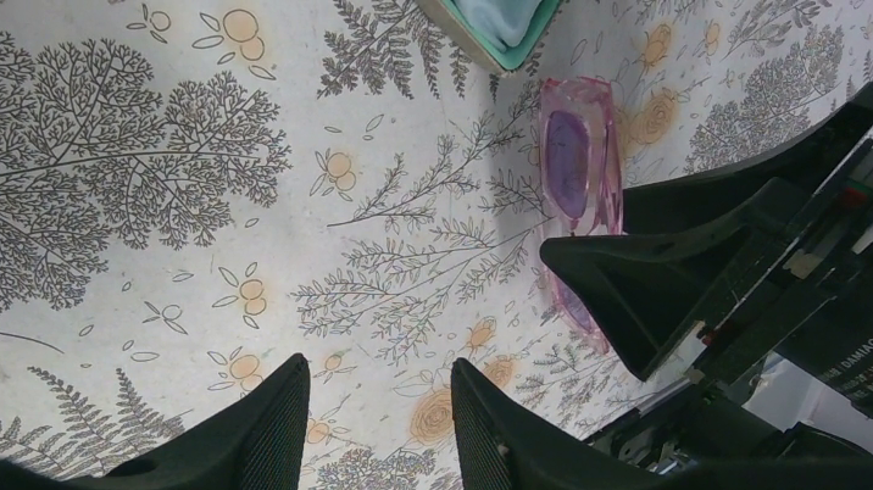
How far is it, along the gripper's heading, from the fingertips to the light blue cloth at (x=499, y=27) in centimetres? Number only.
12.0
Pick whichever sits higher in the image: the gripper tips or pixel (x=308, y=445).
the gripper tips
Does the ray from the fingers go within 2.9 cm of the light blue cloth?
no
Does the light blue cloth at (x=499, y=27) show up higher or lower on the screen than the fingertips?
higher
